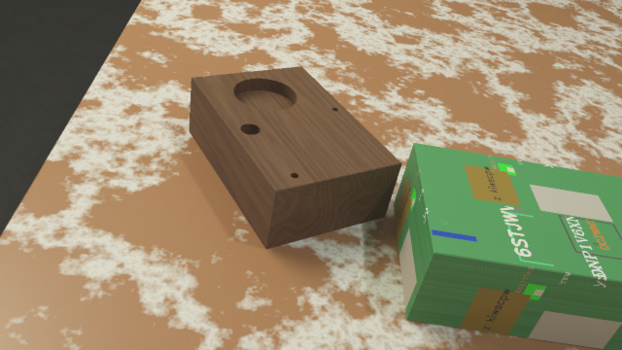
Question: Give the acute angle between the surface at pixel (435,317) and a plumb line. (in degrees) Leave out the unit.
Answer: 0

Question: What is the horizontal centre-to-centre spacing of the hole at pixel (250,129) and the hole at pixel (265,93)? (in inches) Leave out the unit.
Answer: 2.3

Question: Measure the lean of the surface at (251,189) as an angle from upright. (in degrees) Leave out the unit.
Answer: 0

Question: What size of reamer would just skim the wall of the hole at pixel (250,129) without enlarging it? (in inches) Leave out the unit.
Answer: 0.6

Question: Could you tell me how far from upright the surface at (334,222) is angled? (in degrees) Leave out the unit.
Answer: 0

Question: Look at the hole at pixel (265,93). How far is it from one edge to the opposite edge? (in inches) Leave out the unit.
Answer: 2.1

